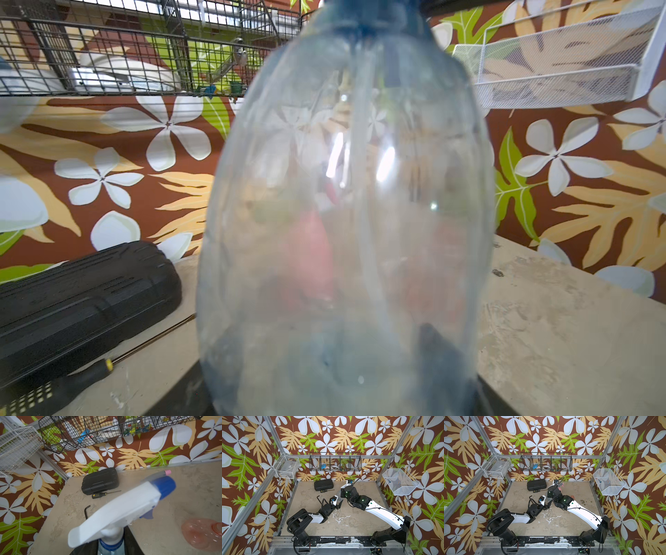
What's the camera depth reading for the point at (181,30) in cm? Format: JSON
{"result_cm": 35.2}
What's the depth of the point at (591,338) in this frame in cm? Format: JSON
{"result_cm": 31.6}
How far off is the point at (125,227) from the point at (144,170) in cm? Format: JSON
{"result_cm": 10.3}
How far does the camera sit from the point at (144,170) in cm? Format: JSON
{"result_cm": 40.0}
What is the depth value of the point at (607,186) in cm? Format: JSON
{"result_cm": 42.9}
How far from the camera would you say the point at (493,118) is in cm? Format: JSON
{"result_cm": 54.7}
